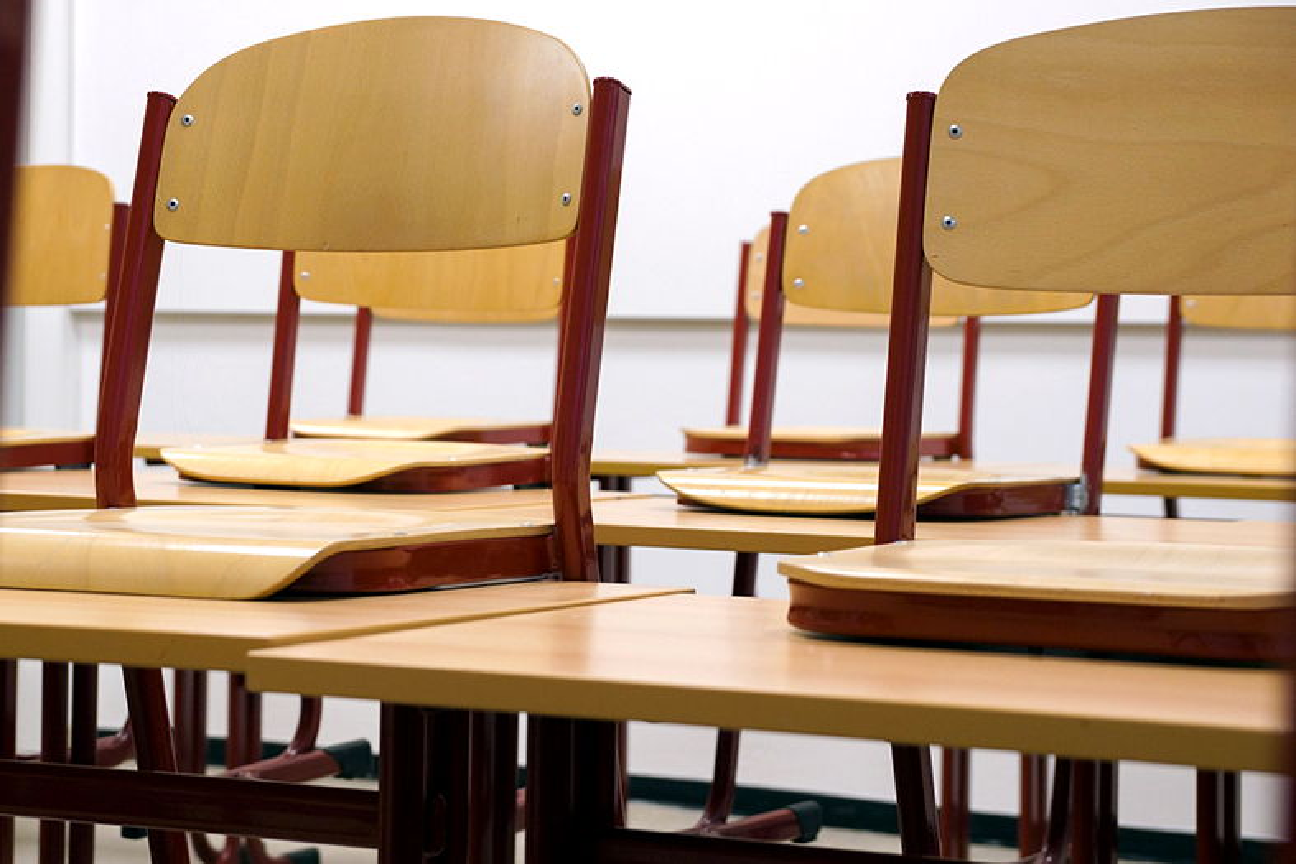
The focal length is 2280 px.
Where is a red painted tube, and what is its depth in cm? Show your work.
Pixel: (587, 329)
Edges: (567, 576), (606, 78)
Size in the image = √((606 - 567)² + (576 - 78)²) = 500 px
Real size ≈ 39.6 cm
Depth = focal length · real size / size in the image = 2280 · 39.6 / 500 = 180.6 cm
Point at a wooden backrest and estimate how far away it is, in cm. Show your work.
Pixel: (382, 191)
Edges: (135, 196), (620, 186)
Size in the image = √((620 - 135)² + (196 - 186)²) = 485 px
Real size ≈ 42.2 cm
Depth = focal length · real size / size in the image = 2280 · 42.2 / 485 = 198.4 cm
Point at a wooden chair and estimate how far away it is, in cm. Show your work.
Pixel: (860, 285)
Edges: (830, 173), (873, 509)
Size in the image = √((873 - 830)² + (509 - 173)²) = 339 px
Real size ≈ 43.6 cm
Depth = focal length · real size / size in the image = 2280 · 43.6 / 339 = 293.2 cm
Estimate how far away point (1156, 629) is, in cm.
134.0
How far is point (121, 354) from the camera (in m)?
2.011
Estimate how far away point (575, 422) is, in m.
1.804
